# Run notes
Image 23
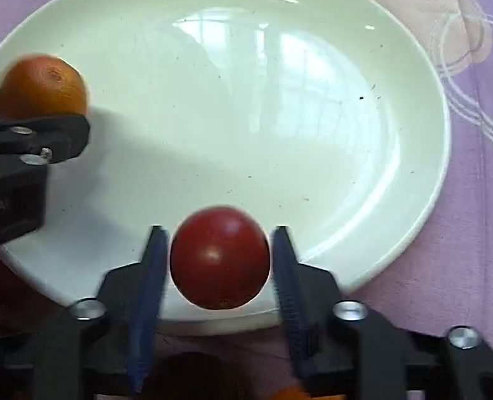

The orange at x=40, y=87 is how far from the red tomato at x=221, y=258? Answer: 10.4 centimetres
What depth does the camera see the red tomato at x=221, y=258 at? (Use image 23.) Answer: 10.3 centimetres
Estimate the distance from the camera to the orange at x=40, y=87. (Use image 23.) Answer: 13.8 centimetres
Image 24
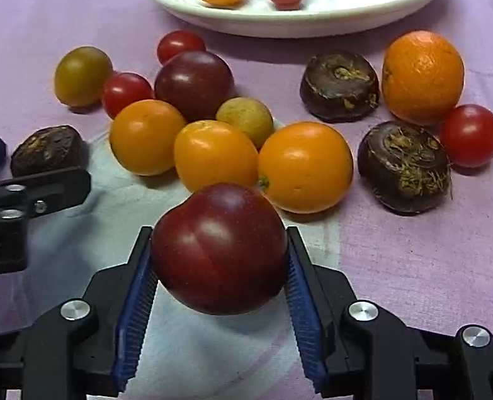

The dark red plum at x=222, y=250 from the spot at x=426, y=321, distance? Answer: 8.7 centimetres
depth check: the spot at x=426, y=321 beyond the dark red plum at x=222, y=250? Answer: yes
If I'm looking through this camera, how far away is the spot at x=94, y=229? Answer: 17.9 centimetres
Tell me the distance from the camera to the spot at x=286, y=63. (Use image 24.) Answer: 22.3 centimetres
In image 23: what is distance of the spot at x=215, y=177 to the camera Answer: 18.3 centimetres
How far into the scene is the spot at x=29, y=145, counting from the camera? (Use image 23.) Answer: 10.2 centimetres
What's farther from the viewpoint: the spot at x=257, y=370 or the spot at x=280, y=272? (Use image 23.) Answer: the spot at x=257, y=370
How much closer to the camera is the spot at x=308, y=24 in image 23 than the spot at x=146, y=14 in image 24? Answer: 5.3 centimetres
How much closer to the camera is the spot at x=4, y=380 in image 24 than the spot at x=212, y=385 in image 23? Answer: 6.1 centimetres
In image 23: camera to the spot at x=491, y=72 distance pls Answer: 22.2 centimetres
